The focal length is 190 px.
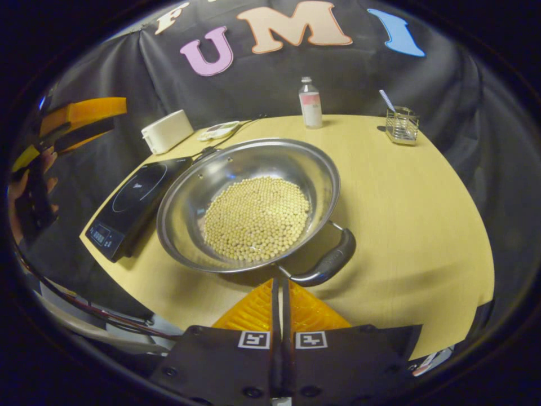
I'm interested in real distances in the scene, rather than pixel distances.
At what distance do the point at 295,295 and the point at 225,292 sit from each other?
13.6 cm

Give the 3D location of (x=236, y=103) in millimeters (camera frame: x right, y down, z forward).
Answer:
(-156, -507, 695)

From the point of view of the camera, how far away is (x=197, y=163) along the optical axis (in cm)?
32.5

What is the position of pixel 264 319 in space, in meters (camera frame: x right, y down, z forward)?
(-0.005, 0.075, 0.084)

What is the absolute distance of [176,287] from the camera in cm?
22.2

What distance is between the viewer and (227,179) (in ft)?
1.17

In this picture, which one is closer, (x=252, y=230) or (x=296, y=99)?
(x=252, y=230)

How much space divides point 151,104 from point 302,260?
1041 mm

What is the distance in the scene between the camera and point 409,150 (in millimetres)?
353

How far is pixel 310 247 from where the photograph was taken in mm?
236

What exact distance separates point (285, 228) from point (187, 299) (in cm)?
19.1

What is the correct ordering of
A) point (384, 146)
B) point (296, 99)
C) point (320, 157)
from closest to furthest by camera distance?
point (320, 157)
point (384, 146)
point (296, 99)

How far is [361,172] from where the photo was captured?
33.1 centimetres

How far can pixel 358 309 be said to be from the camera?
155 millimetres

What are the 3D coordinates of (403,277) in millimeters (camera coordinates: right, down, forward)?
(166, 105, 165)

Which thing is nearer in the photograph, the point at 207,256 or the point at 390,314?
the point at 390,314

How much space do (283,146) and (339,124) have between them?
0.34 meters

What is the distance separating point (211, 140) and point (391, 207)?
25.22 inches

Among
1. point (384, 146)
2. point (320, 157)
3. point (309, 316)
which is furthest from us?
point (384, 146)

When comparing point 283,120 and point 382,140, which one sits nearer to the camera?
point 382,140

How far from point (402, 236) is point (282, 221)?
18.6cm

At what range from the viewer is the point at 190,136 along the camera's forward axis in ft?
2.46

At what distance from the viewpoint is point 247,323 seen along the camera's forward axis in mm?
80
